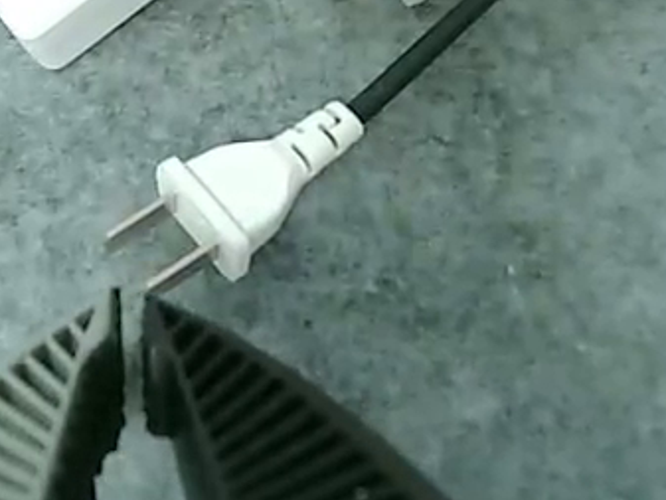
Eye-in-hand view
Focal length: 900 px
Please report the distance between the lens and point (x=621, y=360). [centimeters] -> It's roughly 16.0 centimeters from the lens.
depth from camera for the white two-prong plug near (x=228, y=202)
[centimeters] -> 14.1 centimeters or so.
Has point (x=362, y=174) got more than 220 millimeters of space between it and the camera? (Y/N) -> N.
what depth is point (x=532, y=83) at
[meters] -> I'd estimate 0.163 meters.
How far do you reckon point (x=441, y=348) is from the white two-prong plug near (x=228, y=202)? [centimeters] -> It comes to 4.3 centimeters.
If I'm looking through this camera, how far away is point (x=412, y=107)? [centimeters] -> 15.9 centimeters.
